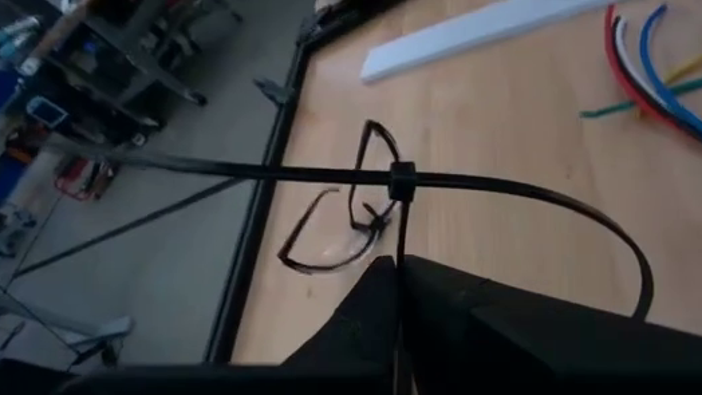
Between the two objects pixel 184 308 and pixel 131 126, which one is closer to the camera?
pixel 184 308

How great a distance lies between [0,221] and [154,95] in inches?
70.87

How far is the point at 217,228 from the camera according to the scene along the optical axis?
7.243 ft

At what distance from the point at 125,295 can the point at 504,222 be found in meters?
2.57

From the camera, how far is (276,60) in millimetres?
2893

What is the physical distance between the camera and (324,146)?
51.9cm

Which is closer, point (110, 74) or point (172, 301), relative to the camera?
point (172, 301)

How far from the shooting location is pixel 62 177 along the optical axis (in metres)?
3.64

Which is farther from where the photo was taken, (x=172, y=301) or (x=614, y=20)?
(x=172, y=301)

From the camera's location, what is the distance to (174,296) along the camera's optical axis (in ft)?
6.93

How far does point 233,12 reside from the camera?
12.905 feet

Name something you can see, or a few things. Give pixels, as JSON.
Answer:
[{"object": "black zip tie", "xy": [393, 184]}]

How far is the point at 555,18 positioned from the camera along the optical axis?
395mm

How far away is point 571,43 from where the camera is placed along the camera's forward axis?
0.37 m

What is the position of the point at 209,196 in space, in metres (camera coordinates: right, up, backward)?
(-0.792, 0.008, -2.451)

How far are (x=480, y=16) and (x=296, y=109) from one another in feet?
0.90

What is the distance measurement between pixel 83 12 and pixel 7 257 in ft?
7.54

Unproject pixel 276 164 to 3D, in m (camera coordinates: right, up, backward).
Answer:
(-0.094, 0.043, -0.555)
